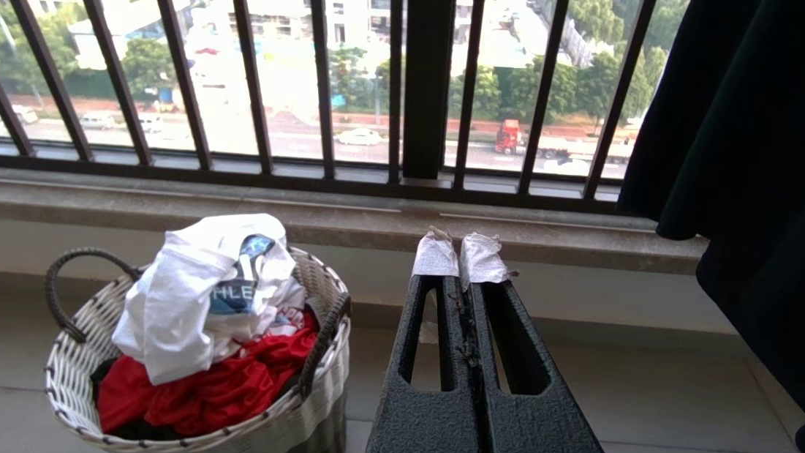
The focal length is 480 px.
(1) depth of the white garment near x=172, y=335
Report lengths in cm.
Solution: 49.0
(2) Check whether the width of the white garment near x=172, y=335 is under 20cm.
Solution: yes
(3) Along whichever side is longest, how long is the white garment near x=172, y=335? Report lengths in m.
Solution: 0.242
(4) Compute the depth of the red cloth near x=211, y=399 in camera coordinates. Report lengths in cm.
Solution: 52.4
